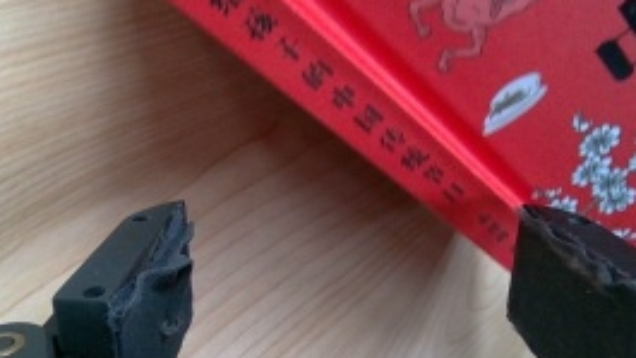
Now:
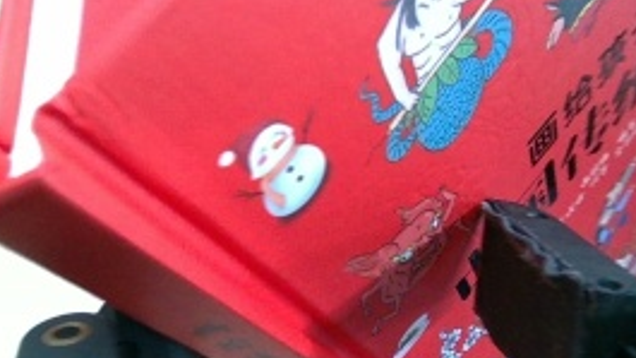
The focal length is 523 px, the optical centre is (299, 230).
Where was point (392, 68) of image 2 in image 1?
out of view
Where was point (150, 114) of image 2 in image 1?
out of view
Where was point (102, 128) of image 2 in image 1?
out of view
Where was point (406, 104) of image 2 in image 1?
out of view
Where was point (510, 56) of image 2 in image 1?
out of view
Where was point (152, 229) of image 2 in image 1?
moved
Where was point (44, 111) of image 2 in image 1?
out of view
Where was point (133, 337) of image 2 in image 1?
on the gripper
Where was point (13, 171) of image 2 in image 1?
out of view
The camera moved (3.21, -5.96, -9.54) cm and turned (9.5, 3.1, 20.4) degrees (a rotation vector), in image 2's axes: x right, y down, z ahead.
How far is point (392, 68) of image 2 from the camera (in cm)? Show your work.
Match in image 1: out of view, so can't triangulate
Estimated depth ~ 7.5 cm
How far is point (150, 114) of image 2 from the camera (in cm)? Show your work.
Match in image 1: out of view, so can't triangulate
Estimated depth ~ 5.9 cm
